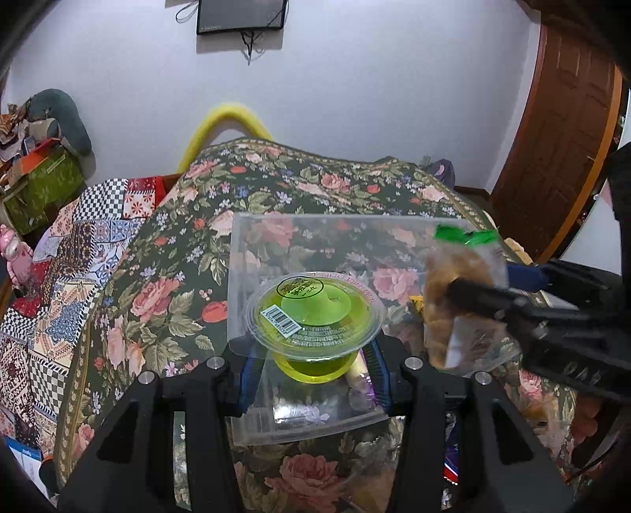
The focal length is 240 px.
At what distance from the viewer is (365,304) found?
0.102 metres

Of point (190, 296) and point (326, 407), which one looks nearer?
point (326, 407)

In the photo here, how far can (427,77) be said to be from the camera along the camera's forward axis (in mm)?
1037

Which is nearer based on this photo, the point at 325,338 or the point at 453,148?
the point at 325,338

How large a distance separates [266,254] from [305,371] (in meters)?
0.132

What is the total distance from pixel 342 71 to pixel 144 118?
1059 millimetres

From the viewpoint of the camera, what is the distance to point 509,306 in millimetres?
88

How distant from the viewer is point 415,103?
1.168m

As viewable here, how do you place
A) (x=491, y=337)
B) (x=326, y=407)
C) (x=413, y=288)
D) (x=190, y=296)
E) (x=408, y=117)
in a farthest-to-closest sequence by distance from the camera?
(x=408, y=117)
(x=413, y=288)
(x=190, y=296)
(x=326, y=407)
(x=491, y=337)

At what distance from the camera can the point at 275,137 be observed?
3.891ft

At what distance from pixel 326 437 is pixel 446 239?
0.515ft

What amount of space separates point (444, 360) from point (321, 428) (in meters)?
0.088

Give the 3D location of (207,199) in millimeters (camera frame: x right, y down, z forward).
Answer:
(-163, -83, 330)

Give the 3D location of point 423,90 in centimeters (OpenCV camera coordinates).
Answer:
(64.5, -98.8, 110.3)

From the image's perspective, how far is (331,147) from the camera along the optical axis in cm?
130.5

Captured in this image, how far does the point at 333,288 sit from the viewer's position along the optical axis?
0.359 feet

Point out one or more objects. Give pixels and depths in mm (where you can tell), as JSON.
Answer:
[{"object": "floral bedspread", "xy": [158, 284], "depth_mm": 217}, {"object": "green jelly cup", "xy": [316, 316], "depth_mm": 94}, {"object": "clear plastic bin", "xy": [252, 253]}]

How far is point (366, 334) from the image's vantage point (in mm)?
90
